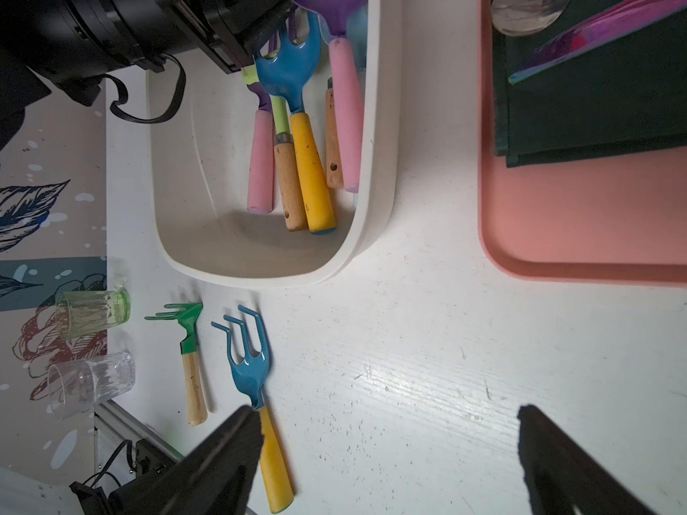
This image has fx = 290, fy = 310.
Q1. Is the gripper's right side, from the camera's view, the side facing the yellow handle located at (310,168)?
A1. No

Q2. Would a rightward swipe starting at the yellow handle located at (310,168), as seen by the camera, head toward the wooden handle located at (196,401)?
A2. No

